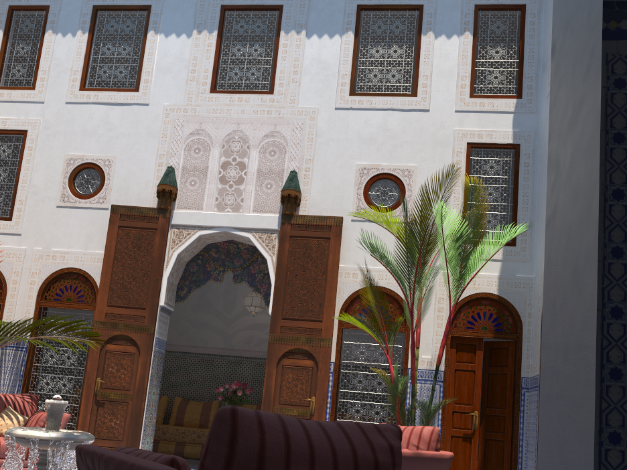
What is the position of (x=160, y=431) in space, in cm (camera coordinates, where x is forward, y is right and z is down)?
(670, -182, 231)

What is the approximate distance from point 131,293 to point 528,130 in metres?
3.96

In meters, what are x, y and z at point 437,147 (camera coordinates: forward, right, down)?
(5.65, 1.15, -0.80)

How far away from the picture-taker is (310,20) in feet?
20.5

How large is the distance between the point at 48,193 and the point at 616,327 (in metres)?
6.23

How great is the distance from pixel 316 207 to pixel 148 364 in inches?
83.6

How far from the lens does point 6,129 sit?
630cm

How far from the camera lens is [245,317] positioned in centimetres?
773

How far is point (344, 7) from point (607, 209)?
606 cm

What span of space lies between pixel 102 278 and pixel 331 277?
215 centimetres

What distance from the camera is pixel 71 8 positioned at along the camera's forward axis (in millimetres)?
6658

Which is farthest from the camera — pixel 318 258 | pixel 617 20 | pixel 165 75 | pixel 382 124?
pixel 165 75

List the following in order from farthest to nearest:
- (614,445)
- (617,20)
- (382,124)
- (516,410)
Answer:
1. (382,124)
2. (516,410)
3. (617,20)
4. (614,445)

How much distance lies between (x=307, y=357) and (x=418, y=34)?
330cm

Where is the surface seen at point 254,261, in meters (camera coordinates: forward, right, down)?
(5.81, -0.58, 0.26)

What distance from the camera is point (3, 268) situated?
5.81 m

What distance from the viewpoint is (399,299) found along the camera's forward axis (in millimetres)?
5224

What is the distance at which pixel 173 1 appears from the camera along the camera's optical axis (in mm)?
6520

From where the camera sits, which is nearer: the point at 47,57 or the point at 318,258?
the point at 318,258

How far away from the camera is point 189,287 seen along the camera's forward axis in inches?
228

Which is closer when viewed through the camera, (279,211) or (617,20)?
(617,20)

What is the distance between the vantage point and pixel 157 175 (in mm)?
5910

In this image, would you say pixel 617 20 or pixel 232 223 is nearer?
pixel 617 20
